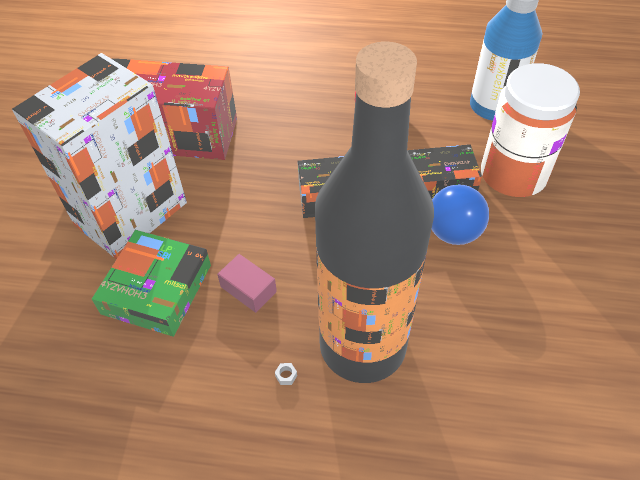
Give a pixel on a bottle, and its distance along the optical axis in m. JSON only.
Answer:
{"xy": [373, 226], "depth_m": 0.374}

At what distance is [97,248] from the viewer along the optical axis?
2.039ft

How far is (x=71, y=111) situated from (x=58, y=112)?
10mm

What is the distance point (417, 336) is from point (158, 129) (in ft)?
0.958

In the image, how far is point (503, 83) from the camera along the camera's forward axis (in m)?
0.674

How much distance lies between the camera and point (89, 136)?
0.504 meters

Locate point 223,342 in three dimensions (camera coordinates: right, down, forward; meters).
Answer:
(-0.085, 0.090, 0.559)

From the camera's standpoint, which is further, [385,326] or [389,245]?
[385,326]

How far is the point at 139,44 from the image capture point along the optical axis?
80.9 centimetres

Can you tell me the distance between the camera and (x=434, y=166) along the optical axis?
62.6 centimetres

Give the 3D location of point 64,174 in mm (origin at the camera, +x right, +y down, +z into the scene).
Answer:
(-215, -55, 537)

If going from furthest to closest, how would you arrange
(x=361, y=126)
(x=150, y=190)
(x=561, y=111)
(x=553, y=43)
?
(x=553, y=43) → (x=150, y=190) → (x=561, y=111) → (x=361, y=126)

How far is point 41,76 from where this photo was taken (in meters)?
0.776

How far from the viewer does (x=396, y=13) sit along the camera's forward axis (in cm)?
83.9

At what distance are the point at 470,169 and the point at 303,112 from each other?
8.36 inches

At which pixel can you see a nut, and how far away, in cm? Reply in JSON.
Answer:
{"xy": [284, 368], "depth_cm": 53.9}

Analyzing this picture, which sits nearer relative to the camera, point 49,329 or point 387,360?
point 387,360

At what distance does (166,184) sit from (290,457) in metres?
0.279

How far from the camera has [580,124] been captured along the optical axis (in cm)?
71.1
